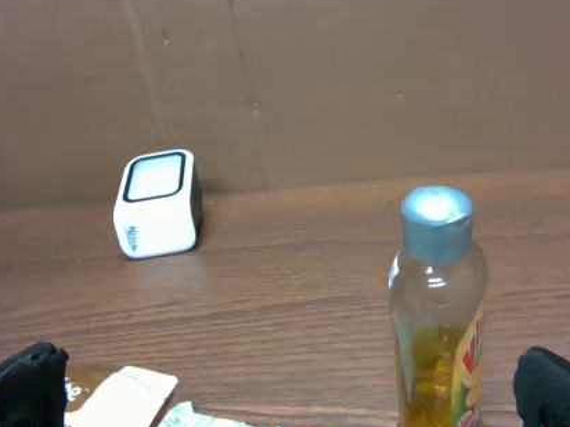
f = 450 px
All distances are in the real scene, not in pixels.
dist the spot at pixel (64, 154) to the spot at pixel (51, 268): 0.228 m.
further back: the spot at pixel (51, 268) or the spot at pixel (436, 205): The spot at pixel (51, 268).
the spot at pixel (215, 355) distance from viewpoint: 0.368 m.
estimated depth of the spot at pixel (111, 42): 0.604 m.
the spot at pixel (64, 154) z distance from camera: 0.702 m.
